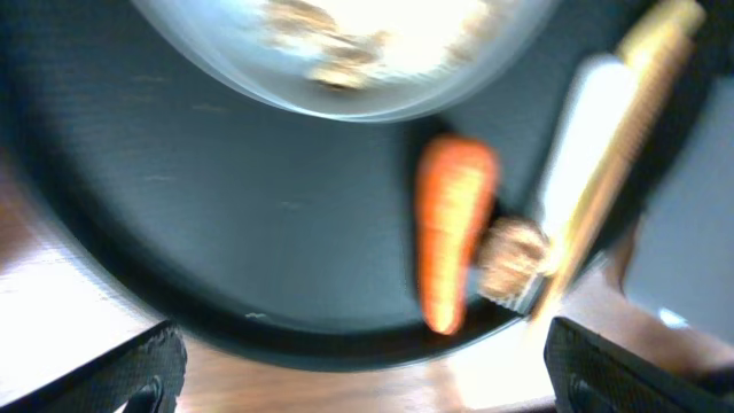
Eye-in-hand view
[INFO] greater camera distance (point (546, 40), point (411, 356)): point (411, 356)
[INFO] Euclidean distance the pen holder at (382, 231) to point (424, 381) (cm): No pen holder visible.
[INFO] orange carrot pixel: (451, 248)
